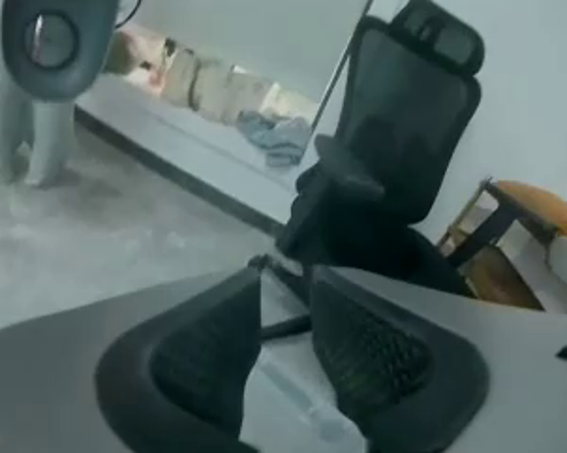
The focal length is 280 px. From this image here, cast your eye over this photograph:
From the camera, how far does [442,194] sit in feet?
3.790

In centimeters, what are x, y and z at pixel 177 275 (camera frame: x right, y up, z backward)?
(-39.5, -19.7, -108.6)

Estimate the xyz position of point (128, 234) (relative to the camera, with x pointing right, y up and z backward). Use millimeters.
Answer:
(-628, -58, -1117)

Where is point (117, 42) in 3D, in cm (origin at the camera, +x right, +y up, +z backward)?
(-93.2, 93.3, -118.6)

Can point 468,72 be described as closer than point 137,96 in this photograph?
Yes

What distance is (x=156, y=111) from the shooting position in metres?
1.284

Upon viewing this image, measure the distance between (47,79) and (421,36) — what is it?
1.167 meters

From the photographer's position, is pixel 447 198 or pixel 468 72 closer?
pixel 468 72

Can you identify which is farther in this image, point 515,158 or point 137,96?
point 137,96

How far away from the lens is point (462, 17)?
0.784 m

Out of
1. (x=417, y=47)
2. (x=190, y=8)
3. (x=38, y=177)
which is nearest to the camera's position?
(x=417, y=47)

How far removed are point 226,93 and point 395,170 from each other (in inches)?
33.60

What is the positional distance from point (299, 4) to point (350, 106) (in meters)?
0.733

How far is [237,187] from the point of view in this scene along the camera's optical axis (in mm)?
1383

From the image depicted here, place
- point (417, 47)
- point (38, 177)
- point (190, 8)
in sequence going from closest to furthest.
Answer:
point (417, 47) < point (38, 177) < point (190, 8)

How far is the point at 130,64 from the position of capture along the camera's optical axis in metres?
1.272

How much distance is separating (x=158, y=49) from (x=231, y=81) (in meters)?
0.564

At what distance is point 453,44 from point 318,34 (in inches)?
25.49

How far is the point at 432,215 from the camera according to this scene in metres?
1.211

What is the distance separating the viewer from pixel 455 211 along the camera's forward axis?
1179 mm

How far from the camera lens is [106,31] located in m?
0.597

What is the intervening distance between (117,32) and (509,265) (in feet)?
7.548

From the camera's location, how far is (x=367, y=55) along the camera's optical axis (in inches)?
28.74
